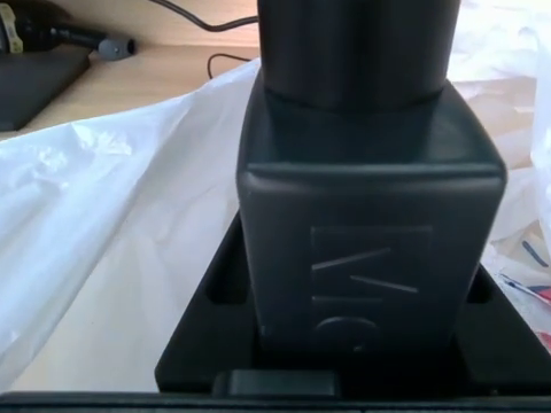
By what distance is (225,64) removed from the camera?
0.390 m

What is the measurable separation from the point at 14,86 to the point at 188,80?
14.9cm

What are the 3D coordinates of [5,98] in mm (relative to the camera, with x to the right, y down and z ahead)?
(-224, -90, 325)

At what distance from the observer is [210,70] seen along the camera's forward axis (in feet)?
1.208

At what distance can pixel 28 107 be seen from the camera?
0.310 meters

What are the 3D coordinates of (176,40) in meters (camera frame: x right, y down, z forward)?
(-0.115, -0.194, 0.443)

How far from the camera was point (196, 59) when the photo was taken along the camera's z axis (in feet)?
1.302

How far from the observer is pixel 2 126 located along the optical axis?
29.2 cm

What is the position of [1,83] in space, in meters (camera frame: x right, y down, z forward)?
(-0.246, -0.111, 0.353)

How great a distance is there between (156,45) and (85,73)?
3.76 inches

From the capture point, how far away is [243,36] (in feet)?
1.401

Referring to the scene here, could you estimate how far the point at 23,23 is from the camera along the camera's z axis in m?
0.429

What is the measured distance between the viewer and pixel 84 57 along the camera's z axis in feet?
1.322

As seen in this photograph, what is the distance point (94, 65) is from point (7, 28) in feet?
0.362

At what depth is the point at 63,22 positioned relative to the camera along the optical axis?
45.1 centimetres
